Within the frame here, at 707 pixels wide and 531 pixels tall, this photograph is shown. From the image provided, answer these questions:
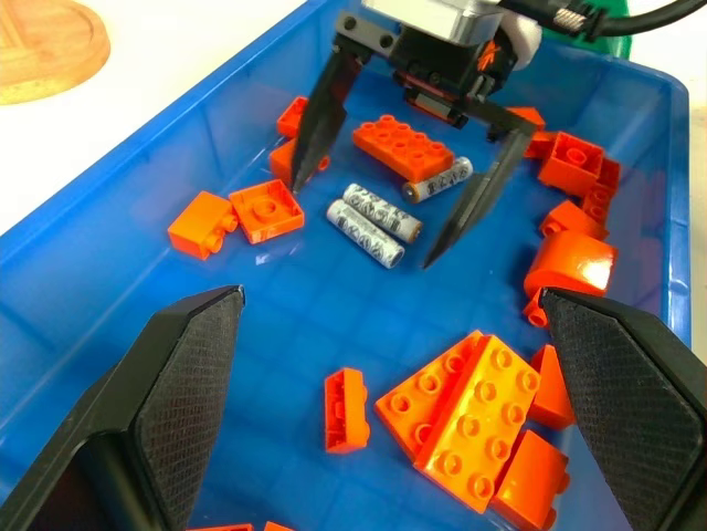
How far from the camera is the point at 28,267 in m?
0.156

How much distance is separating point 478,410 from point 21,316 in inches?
6.99

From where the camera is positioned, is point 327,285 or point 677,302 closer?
point 677,302

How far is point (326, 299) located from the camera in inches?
8.49

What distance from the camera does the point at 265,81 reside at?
9.71 inches

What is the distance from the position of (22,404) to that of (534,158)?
310mm

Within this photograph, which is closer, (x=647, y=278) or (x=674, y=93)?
(x=647, y=278)

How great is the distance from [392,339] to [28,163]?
24.2 centimetres

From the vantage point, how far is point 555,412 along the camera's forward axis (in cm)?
17.7

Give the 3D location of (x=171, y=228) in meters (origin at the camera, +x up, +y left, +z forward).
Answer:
(0.019, 0.089, 0.213)

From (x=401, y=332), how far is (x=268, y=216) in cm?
9.0

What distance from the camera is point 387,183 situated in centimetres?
26.5

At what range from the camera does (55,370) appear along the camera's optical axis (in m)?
0.183

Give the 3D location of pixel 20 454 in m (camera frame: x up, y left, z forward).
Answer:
(-0.073, 0.129, 0.166)

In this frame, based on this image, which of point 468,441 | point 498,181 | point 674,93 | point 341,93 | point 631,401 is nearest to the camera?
point 631,401

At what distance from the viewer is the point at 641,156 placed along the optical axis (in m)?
0.255

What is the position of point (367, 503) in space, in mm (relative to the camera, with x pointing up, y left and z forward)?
(-91, -5, 166)

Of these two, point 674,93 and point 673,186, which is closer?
point 673,186

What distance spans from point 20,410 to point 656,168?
320 mm

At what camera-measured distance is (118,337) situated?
0.195 meters

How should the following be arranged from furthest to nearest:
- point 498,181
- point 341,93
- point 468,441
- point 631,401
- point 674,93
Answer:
point 674,93 → point 341,93 → point 498,181 → point 468,441 → point 631,401

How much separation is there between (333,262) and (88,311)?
0.378 ft

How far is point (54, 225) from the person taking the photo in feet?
0.521
